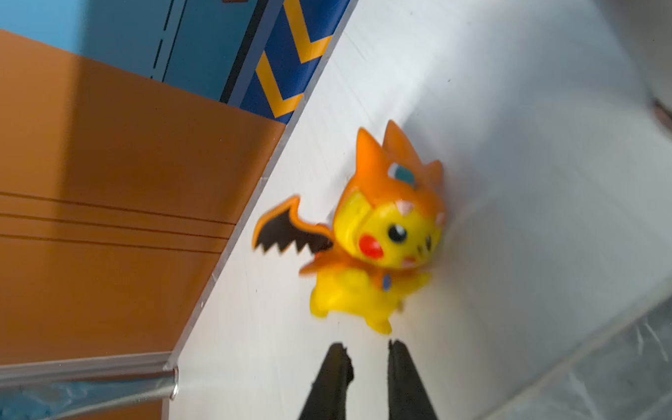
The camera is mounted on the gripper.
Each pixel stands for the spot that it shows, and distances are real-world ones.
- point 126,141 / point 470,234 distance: 18 inches.
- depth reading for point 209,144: 19 inches.
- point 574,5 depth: 4 inches.
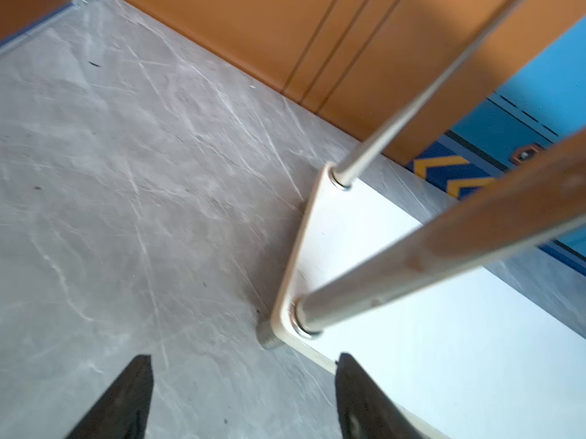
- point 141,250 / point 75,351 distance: 3 inches.
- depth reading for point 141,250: 10 inches.
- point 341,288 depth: 8 inches.
